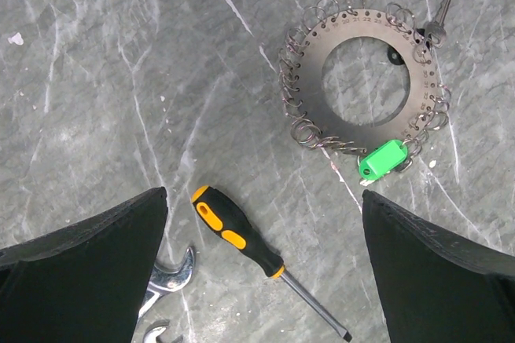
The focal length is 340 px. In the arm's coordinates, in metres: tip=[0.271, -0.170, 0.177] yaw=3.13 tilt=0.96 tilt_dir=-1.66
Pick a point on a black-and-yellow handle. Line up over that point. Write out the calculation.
Black-and-yellow handle: pixel (225, 219)
Going straight down, the gripper lands at: (251, 187)
Gap right in the picture ≈ -0.023 m
Gap up in the picture ≈ -0.026 m
Picture right, in the arm's axes = (cos(yaw), sin(yaw)) = (cos(3.13), sin(3.13)) = (-1.000, 0.012)
Picture up, in the arm's axes = (-sin(yaw), cos(yaw)) = (-0.012, -1.000)
Move = gap right * picture right + gap up * picture up = -0.023 * (-1.000, 0.012) + (-0.026) * (-0.012, -1.000) = (0.023, 0.026) m
Target = tip + move = (0.271, -0.170) + (0.023, 0.026) = (0.294, -0.144) m
Length of the move = sqrt(0.023^2 + 0.026^2) = 0.035 m
Lined up before moving (within 0.02 m)? 0.035 >= 0.02, so no
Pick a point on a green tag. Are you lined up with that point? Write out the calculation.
Green tag: pixel (387, 158)
Going straight down, the gripper lands at: (251, 187)
Gap right in the picture ≈ 0.123 m
Gap up in the picture ≈ 0.026 m
Picture right, in the arm's axes = (cos(yaw), sin(yaw)) = (cos(3.13), sin(3.13)) = (-1.000, 0.012)
Picture up, in the arm's axes = (-sin(yaw), cos(yaw)) = (-0.012, -1.000)
Move = gap right * picture right + gap up * picture up = 0.123 * (-1.000, 0.012) + 0.026 * (-0.012, -1.000) = (-0.123, -0.025) m
Target = tip + move = (0.271, -0.170) + (-0.123, -0.025) = (0.148, -0.195) m
Length of the move = sqrt((-0.123)^2 + (-0.025)^2) = 0.126 m
Lined up (within 0.02 m)? 0.126 >= 0.02, so no
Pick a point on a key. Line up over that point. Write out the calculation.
Key: pixel (435, 33)
Going straight down, the gripper lands at: (251, 187)
Gap right in the picture ≈ 0.177 m
Gap up in the picture ≈ 0.150 m
Picture right, in the arm's axes = (cos(yaw), sin(yaw)) = (cos(3.13), sin(3.13)) = (-1.000, 0.012)
Picture up, in the arm's axes = (-sin(yaw), cos(yaw)) = (-0.012, -1.000)
Move = gap right * picture right + gap up * picture up = 0.177 * (-1.000, 0.012) + 0.150 * (-0.012, -1.000) = (-0.179, -0.148) m
Target = tip + move = (0.271, -0.170) + (-0.179, -0.148) = (0.092, -0.318) m
Length of the move = sqrt((-0.179)^2 + (-0.148)^2) = 0.232 m
Lined up before moving (within 0.02 m)? 0.232 >= 0.02, so no
